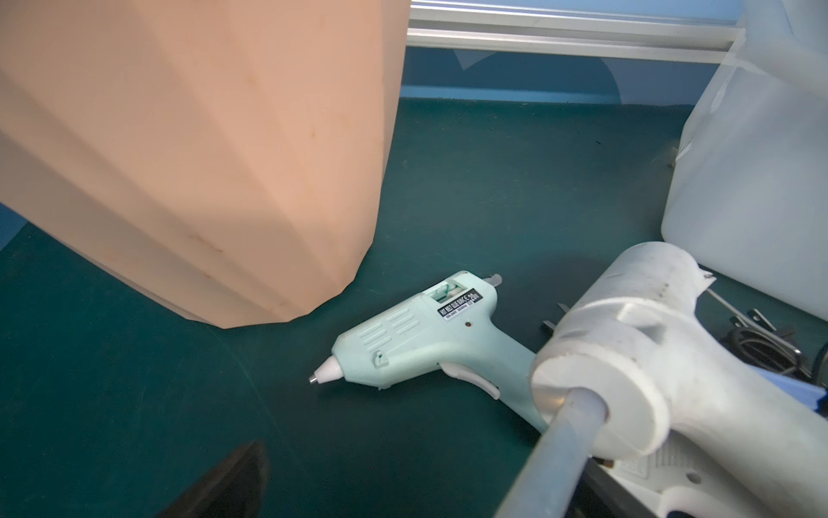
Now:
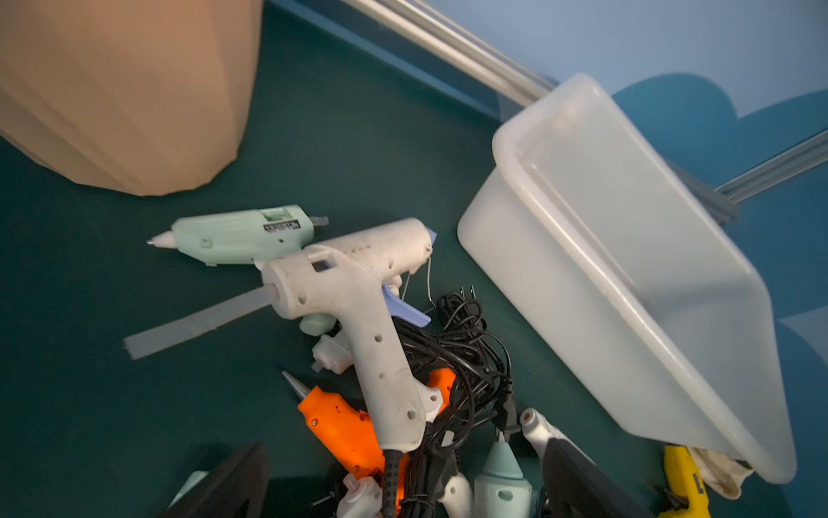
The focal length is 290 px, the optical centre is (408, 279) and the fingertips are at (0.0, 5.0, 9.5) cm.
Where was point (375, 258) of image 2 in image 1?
[684, 300]
